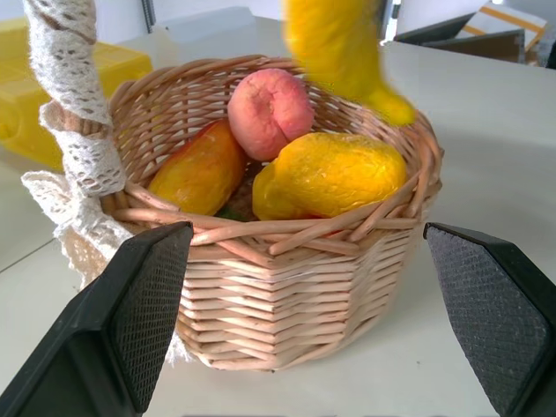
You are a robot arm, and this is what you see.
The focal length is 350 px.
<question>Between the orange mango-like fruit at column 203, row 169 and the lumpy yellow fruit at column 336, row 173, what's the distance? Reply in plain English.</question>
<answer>It comes to 10.4 centimetres.</answer>
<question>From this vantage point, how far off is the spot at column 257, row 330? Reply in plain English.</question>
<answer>Somewhere near 16.7 centimetres.</answer>
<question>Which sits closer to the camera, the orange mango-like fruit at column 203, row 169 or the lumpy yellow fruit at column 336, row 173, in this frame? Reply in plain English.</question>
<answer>The lumpy yellow fruit, by the look of it.</answer>
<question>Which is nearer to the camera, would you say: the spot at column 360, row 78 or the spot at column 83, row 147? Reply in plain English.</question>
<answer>That's the spot at column 83, row 147.</answer>
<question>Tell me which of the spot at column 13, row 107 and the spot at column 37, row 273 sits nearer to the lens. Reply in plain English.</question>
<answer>The spot at column 37, row 273, it seems.</answer>
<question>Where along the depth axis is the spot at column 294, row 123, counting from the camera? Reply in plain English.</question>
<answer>Depth: 24.3 centimetres.</answer>
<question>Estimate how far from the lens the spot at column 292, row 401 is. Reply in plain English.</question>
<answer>Roughly 18.0 centimetres.</answer>
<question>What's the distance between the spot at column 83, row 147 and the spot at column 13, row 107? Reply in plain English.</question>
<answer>That's roughly 25.2 centimetres.</answer>
